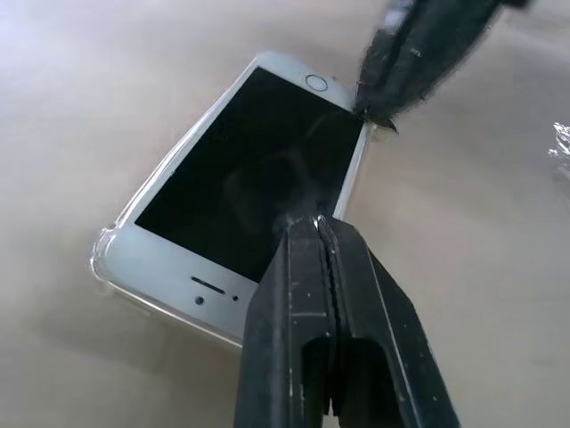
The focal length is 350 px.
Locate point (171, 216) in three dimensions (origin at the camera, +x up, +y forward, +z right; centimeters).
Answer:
(0.0, 10.1, -3.3)

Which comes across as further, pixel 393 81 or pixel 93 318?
pixel 393 81

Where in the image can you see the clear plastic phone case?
(105, 260)

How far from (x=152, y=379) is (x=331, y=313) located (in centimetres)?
5.0

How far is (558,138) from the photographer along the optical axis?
0.159 m

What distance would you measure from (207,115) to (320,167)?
0.146ft

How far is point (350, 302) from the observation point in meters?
0.060

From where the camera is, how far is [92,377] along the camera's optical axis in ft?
0.265

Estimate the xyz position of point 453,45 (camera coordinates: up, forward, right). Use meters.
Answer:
(0.057, 0.117, 0.057)

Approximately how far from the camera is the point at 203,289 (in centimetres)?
9.1

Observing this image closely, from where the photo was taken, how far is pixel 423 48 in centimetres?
11.9

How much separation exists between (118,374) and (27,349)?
2.3cm

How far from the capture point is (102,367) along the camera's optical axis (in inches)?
3.24

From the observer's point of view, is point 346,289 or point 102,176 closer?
point 346,289

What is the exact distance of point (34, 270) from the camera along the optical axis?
0.093 meters

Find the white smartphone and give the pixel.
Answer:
(240,177)

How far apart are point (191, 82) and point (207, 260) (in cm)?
8.2

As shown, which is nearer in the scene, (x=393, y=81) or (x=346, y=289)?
(x=346, y=289)

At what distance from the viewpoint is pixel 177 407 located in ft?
0.257
